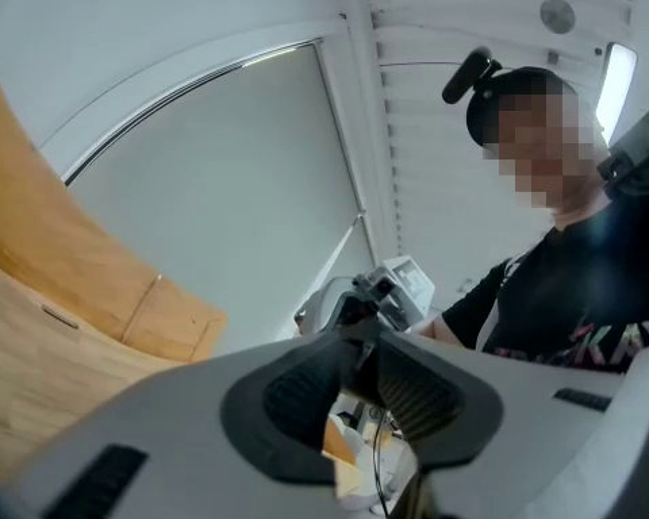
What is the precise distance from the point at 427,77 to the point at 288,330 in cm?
234.2

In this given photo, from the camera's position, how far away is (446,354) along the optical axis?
79 mm

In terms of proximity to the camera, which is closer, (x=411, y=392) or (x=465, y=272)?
(x=411, y=392)

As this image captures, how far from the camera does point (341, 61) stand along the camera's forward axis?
104.4 centimetres

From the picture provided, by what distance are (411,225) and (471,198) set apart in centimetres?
86.6

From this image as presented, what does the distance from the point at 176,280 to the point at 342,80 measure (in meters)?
1.64

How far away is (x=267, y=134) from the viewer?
39.41 inches

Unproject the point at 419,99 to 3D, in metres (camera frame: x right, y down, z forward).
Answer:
(0.735, -1.287, 1.224)

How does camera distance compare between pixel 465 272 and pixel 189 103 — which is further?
pixel 465 272

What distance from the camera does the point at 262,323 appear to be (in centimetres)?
144.9

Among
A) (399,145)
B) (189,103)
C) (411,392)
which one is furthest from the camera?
(399,145)

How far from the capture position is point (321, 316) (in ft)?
0.64

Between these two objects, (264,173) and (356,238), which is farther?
(356,238)

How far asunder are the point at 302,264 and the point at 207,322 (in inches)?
36.09

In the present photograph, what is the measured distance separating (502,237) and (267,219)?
244.5 cm

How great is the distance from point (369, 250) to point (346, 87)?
207.0cm

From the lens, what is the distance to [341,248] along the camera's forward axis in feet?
6.92

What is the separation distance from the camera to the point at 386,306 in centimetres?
26.4

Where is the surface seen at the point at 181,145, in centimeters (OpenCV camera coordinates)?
(-59.5, -43.7, 68.2)

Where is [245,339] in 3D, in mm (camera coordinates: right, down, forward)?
(-539, 547, 1347)

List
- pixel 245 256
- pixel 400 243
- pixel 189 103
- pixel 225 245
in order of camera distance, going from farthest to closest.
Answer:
1. pixel 400 243
2. pixel 245 256
3. pixel 225 245
4. pixel 189 103

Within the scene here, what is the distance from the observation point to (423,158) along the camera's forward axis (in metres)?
1.64

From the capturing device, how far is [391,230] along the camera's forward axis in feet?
8.49
